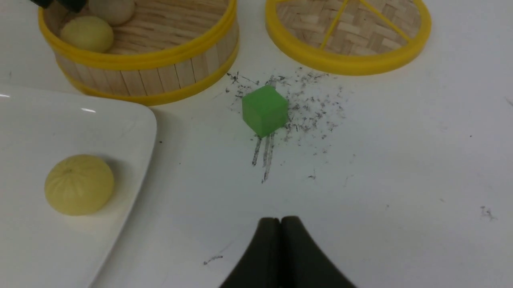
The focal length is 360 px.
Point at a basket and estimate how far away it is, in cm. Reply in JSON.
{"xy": [171, 54], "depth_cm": 36.1}
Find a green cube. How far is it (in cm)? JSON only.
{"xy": [264, 104], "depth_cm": 36.1}
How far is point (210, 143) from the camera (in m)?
0.37
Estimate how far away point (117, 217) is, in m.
0.31
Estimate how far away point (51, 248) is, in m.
0.30
